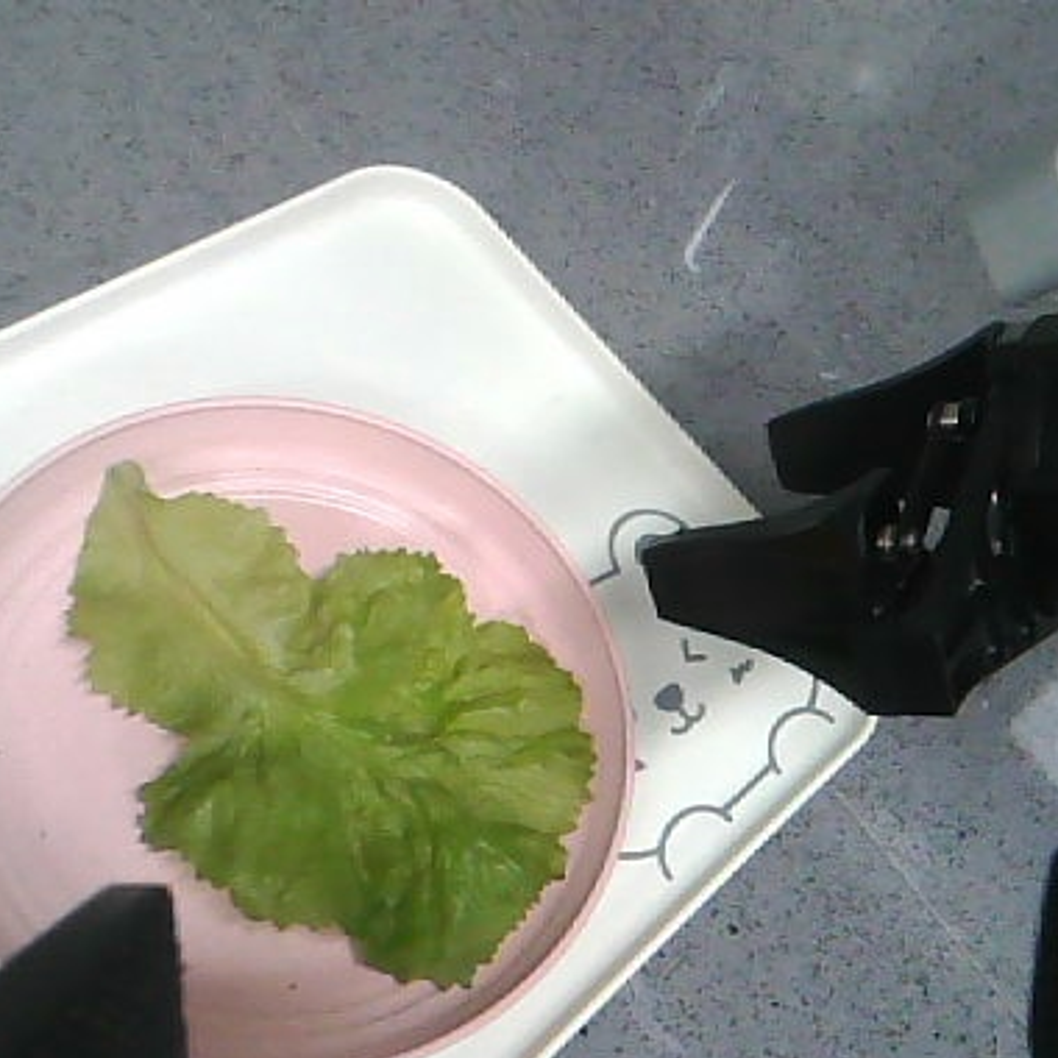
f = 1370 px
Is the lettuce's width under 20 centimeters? Yes.
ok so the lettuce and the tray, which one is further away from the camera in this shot The tray, by depth.
